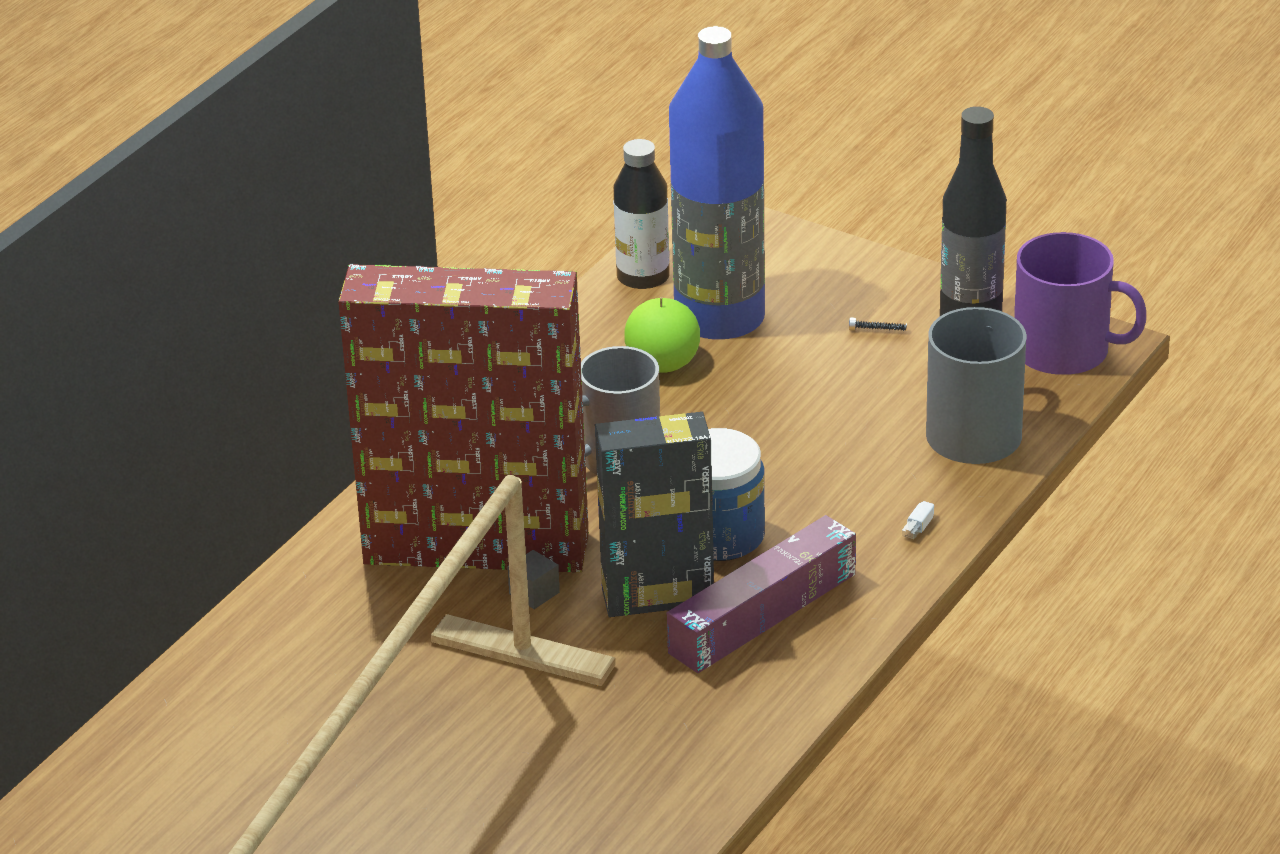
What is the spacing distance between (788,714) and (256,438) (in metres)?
0.934

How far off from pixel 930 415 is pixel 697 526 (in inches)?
12.44

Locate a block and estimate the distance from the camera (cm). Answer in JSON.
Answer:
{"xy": [540, 579], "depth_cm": 312.6}

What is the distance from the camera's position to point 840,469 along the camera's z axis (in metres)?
3.286

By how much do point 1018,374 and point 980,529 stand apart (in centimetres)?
14.9

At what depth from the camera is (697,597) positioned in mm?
3070

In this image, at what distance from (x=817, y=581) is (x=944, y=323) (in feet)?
0.996

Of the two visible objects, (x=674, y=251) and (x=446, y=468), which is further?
(x=674, y=251)

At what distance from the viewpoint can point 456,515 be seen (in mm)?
3150

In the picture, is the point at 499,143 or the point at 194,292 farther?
the point at 499,143

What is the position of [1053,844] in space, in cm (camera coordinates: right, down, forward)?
(46.2, 46.7, 403.0)

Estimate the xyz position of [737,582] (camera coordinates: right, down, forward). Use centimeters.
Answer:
(8.3, 13.3, 308.5)

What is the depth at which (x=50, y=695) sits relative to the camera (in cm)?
357.5

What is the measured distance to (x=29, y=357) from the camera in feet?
11.071

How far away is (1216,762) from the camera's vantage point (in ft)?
13.554

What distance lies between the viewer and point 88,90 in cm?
538.6

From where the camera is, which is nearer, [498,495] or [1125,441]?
[498,495]

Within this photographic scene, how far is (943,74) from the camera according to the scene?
5356 mm

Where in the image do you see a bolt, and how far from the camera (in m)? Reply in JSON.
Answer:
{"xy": [876, 325], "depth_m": 3.453}
